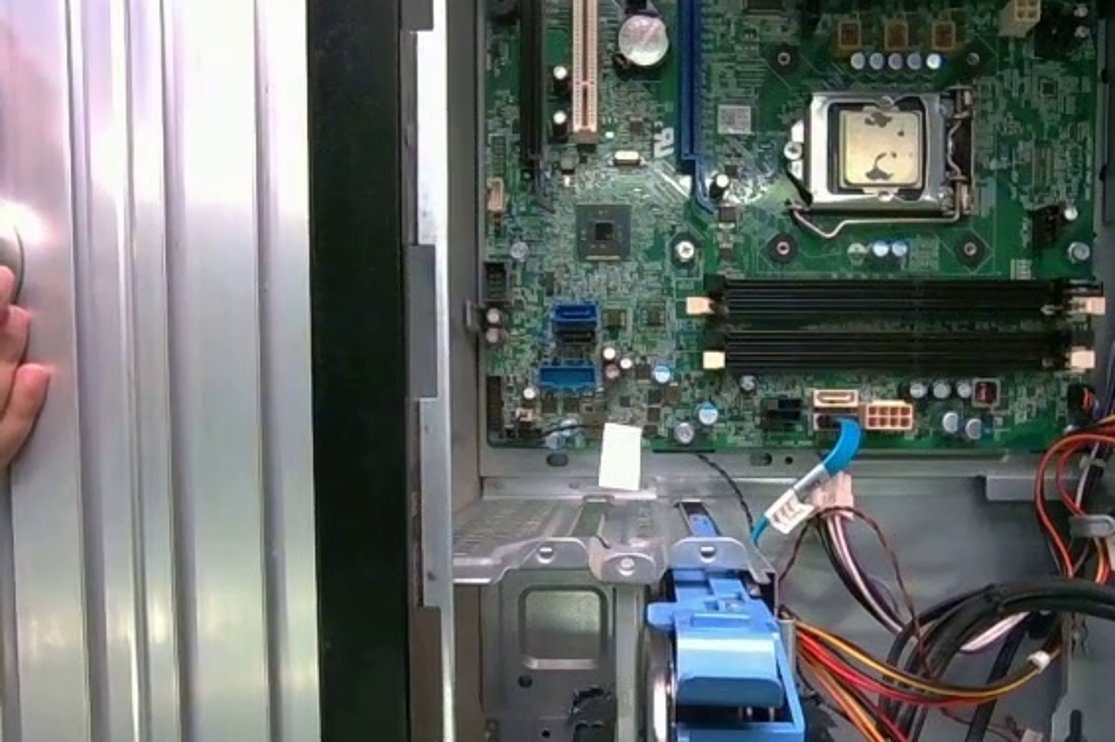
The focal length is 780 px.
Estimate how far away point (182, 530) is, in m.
0.335
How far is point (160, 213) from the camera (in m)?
0.330
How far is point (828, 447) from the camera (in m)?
0.316
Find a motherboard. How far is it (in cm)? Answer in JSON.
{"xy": [790, 182], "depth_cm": 31.0}
